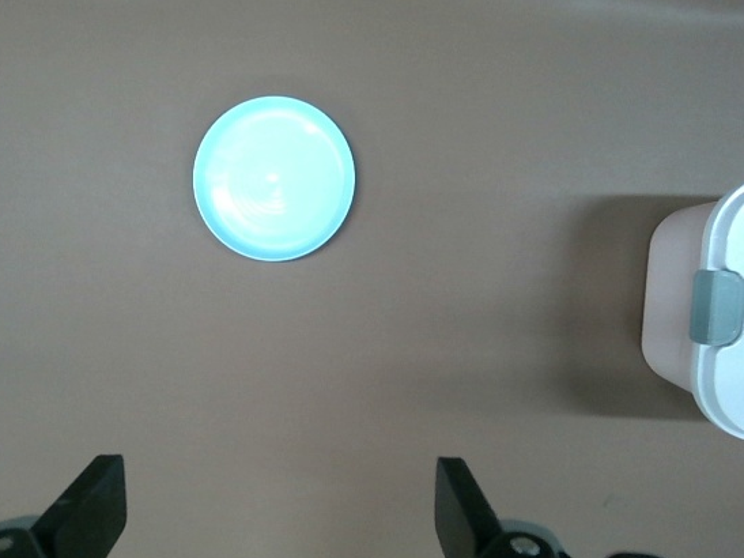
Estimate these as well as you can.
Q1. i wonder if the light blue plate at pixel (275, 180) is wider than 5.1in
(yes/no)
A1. Yes

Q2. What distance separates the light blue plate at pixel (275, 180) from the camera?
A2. About 24.1in

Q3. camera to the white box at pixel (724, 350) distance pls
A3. About 17.8in

